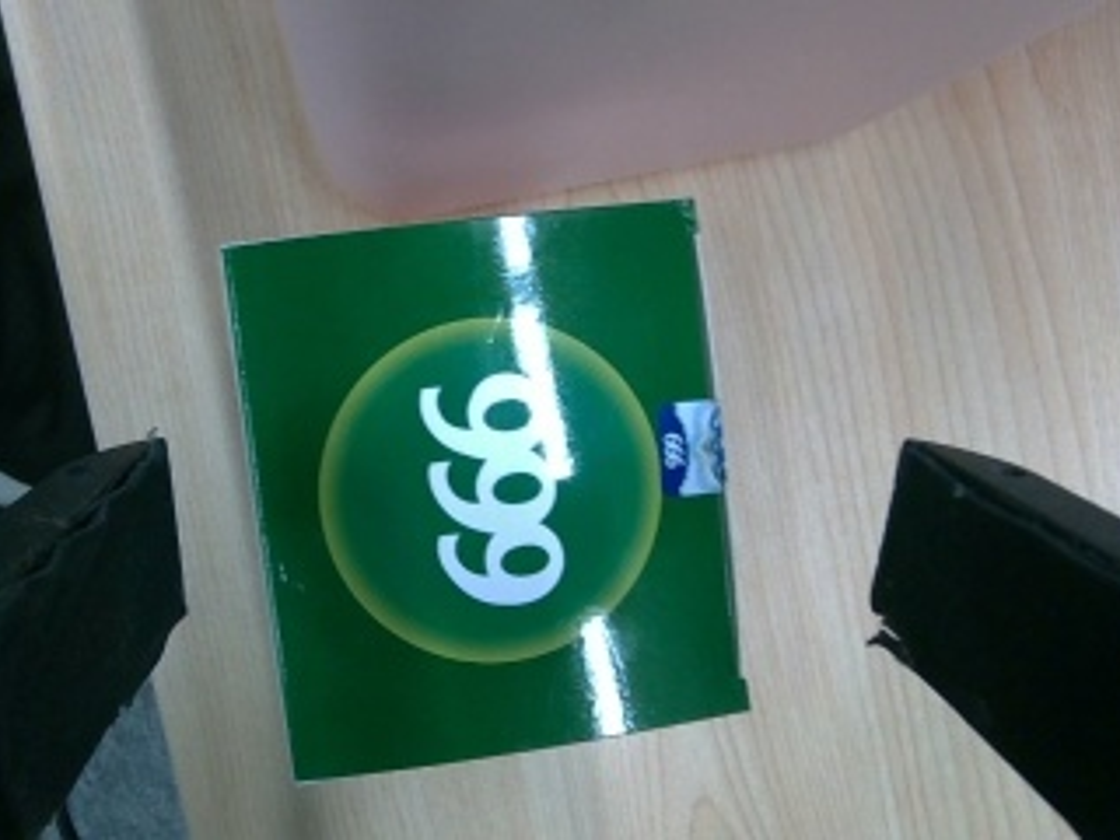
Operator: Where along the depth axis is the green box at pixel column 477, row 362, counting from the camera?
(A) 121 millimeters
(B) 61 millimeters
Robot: (A) 121 millimeters
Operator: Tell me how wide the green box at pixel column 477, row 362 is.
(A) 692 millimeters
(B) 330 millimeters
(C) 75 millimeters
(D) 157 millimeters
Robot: (C) 75 millimeters
